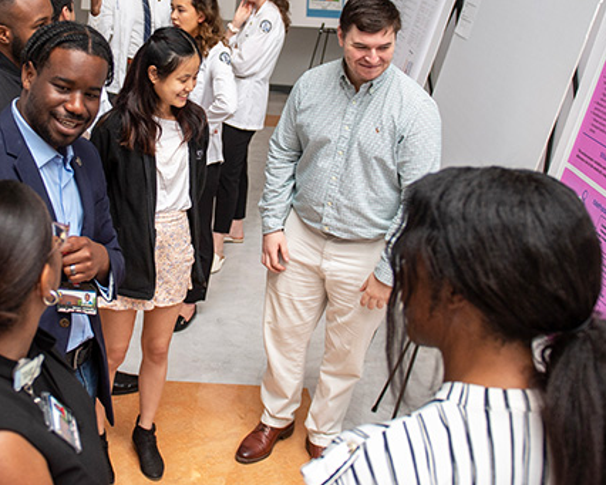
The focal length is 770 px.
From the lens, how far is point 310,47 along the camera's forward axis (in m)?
8.44

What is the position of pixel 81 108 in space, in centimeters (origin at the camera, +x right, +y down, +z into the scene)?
(-51, -31, 176)

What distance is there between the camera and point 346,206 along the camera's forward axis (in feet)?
8.31

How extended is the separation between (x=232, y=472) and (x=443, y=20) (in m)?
2.22

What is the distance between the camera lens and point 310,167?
2.58 metres

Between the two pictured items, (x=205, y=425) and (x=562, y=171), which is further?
(x=205, y=425)

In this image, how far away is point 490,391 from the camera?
97 cm

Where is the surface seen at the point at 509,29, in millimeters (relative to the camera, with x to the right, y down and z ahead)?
(788, -814, 2964)

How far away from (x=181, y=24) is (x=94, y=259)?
2105 mm

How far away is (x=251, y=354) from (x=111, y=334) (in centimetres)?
109

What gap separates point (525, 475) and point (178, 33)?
6.20ft

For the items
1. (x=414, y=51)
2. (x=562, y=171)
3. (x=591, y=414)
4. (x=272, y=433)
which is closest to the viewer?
(x=591, y=414)

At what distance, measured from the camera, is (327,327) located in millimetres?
2833

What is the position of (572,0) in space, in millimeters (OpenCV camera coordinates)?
(857, -771, 2484)

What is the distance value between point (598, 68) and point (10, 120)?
5.20 ft

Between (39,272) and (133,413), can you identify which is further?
(133,413)

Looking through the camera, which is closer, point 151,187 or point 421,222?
point 421,222

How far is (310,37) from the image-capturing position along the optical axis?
841 centimetres

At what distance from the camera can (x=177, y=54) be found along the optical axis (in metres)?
2.37

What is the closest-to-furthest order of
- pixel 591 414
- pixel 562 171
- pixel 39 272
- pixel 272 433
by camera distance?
pixel 591 414, pixel 39 272, pixel 562 171, pixel 272 433

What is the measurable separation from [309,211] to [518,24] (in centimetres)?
109

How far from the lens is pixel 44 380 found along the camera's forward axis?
1.23m

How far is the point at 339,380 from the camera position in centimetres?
284
